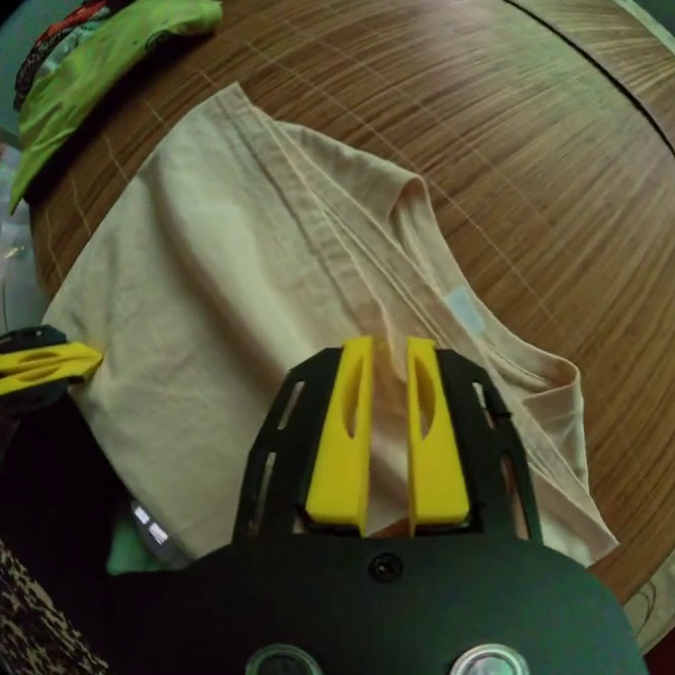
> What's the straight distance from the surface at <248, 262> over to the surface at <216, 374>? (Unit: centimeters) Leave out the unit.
8.3
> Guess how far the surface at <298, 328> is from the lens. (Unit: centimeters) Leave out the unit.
18.9
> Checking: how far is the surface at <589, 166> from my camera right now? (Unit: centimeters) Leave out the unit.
15.7
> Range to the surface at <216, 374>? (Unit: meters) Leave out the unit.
0.198
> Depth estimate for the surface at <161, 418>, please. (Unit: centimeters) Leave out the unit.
20.4
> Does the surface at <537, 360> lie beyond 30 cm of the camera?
no
